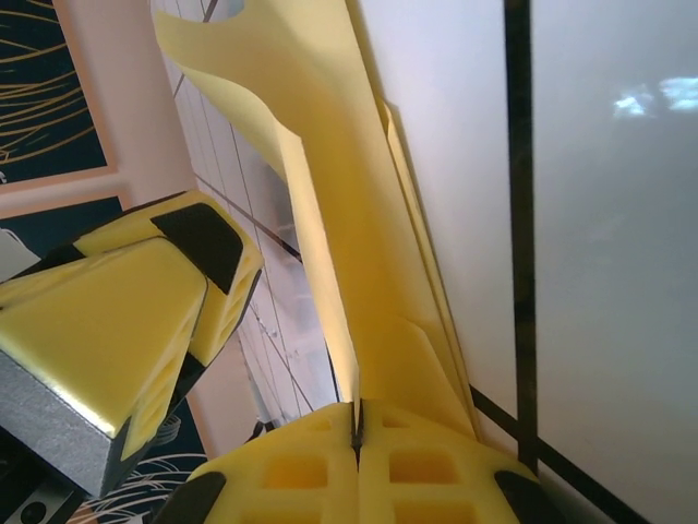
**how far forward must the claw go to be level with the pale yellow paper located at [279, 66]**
1.6 in or so.

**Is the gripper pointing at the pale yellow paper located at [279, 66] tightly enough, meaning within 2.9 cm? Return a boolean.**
False

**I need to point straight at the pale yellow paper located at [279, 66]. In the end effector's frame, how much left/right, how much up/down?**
It's 0.7 in to the left and 2.7 in up in the gripper's frame.

